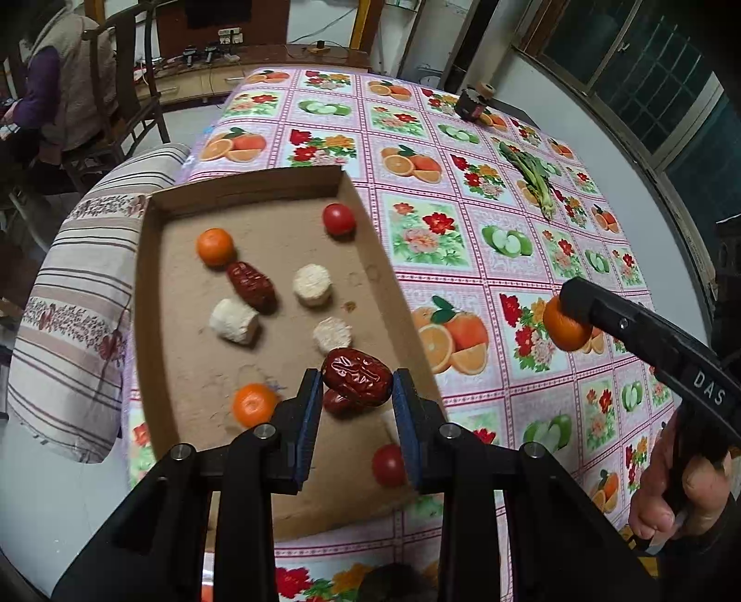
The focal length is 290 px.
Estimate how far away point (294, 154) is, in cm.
32.4
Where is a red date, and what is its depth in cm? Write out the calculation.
Position in the image: (351, 373)
Edges: (347, 399), (367, 354)
Size in the image = sqrt((367 - 347)^2 + (399 - 354)^2) = 49 px
Physical size ≈ 2.1 cm
Distance from the camera = focal length * physical size / size in the image = 290 * 2.1 / 49 = 12.4 cm
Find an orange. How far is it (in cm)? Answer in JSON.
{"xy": [569, 335], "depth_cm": 12.0}
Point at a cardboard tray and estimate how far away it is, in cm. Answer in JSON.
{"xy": [191, 373], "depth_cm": 19.4}
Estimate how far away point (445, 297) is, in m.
0.282
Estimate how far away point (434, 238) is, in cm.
31.1
